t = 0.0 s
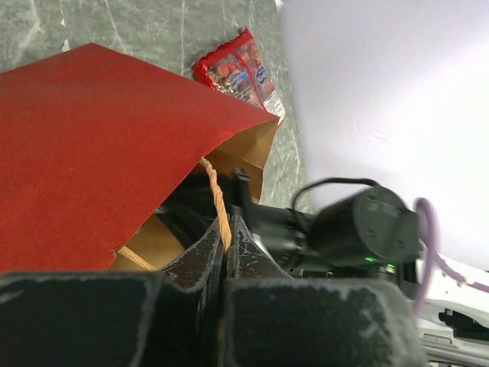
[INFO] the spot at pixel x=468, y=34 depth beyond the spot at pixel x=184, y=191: 34.8cm
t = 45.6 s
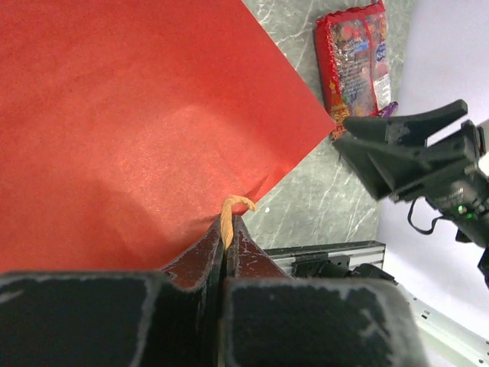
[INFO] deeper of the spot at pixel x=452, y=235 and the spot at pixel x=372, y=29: the spot at pixel x=452, y=235
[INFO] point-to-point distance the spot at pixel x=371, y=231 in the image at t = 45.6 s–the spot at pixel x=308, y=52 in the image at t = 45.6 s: 49.1cm
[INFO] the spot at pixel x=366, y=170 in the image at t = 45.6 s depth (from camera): 32.7cm
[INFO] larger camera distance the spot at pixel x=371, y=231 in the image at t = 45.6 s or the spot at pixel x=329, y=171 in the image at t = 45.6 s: the spot at pixel x=371, y=231 in the image at t = 45.6 s
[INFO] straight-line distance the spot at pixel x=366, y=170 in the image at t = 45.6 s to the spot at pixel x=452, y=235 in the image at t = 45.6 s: 56.2cm
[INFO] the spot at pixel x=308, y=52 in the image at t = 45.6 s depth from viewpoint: 55.5cm
